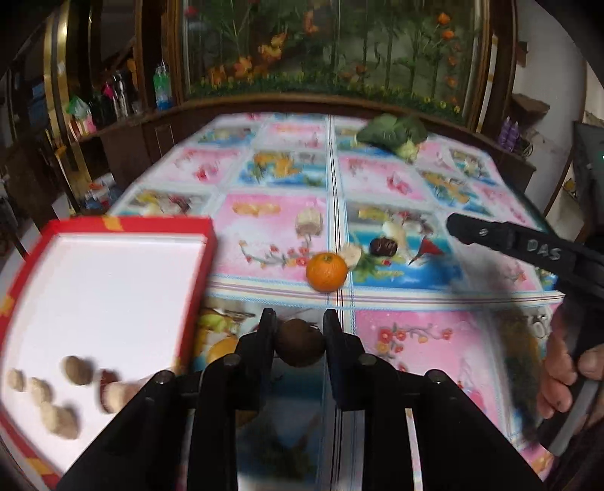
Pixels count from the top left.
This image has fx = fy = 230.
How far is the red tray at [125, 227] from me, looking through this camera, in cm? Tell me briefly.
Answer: I'd estimate 19.2 centimetres.
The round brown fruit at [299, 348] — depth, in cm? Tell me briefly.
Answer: I'd say 10.3 centimetres.
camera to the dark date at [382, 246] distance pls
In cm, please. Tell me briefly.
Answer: Somewhere near 20.3 centimetres.
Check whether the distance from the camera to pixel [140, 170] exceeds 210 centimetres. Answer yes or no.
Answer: No
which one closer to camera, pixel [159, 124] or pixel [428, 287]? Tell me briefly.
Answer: Pixel [428, 287] is nearer the lens.
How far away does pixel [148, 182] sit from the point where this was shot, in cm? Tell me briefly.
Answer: It's 28.5 centimetres away.
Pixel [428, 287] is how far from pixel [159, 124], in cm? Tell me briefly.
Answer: The distance is about 149.8 centimetres.
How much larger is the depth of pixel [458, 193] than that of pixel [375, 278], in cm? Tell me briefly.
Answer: Close to 12.6 centimetres.
